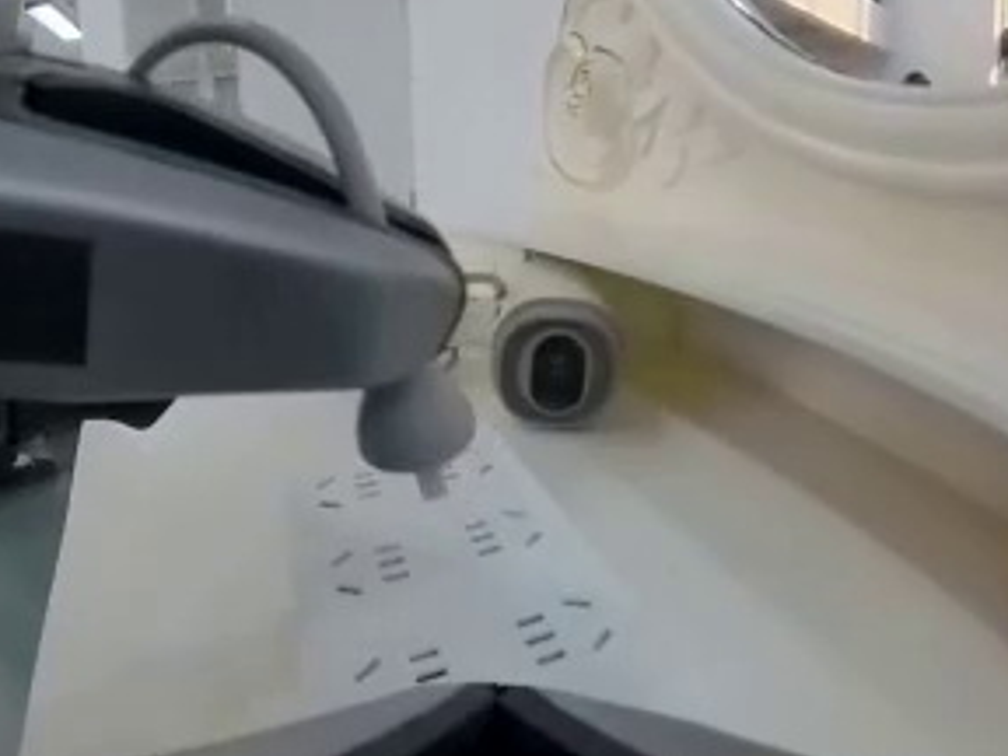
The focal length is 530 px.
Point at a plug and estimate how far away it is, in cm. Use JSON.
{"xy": [414, 428], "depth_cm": 10.6}
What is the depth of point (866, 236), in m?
0.242
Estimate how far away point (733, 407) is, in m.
0.304
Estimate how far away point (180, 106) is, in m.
0.093
